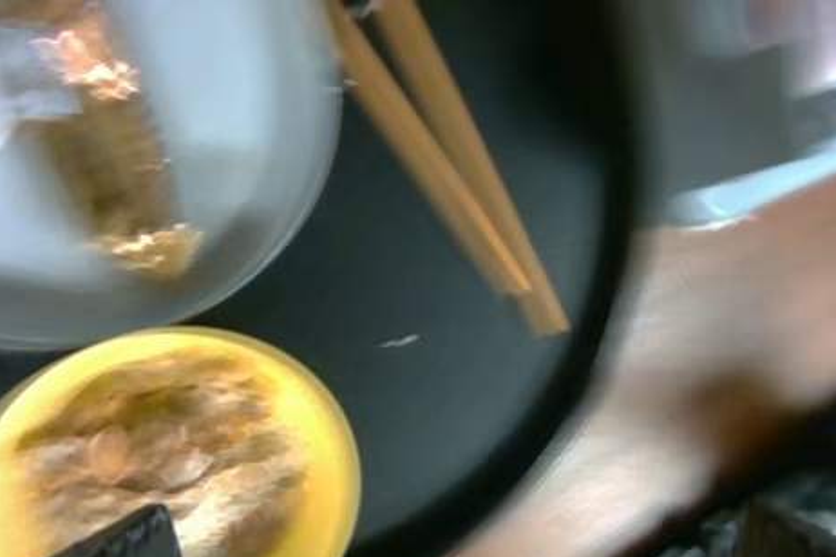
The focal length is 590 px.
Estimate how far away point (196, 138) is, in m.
0.229
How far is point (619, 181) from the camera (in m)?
0.311
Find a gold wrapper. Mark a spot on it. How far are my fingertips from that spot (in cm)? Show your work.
Where the fingertips would meet: at (455, 535), depth ≈ 9.5 cm
Gold wrapper: at (104, 145), depth ≈ 20.5 cm
Ahead = object depth - fingertip depth = 20.5 - 9.5 = 11.0 cm
Right of the fingertips ≈ -12.5 cm
Down from the fingertips ≈ -9.8 cm
Straight-line distance = √(ahead² + right² + down²) = √(11.0² + (-12.5)² + (-9.8)²) = 19.3 cm
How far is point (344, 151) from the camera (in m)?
0.254
